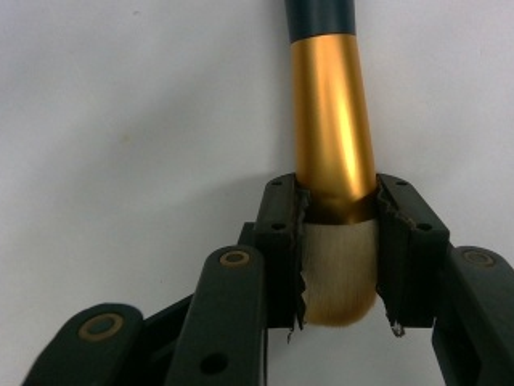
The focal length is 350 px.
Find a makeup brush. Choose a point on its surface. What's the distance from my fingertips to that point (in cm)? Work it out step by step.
Where the fingertips would meet: at (335, 213), depth ≈ 11.2 cm
Makeup brush: at (334, 163), depth ≈ 7.4 cm
Ahead = object depth - fingertip depth = 7.4 - 11.2 = -3.8 cm
Right of the fingertips ≈ -0.4 cm
Down from the fingertips ≈ -1.3 cm
Straight-line distance = √(ahead² + right² + down²) = √((-3.8)² + (-0.4)² + (-1.3)²) = 4.0 cm
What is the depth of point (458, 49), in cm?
9.4
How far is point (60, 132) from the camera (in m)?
0.10
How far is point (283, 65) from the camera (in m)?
0.10
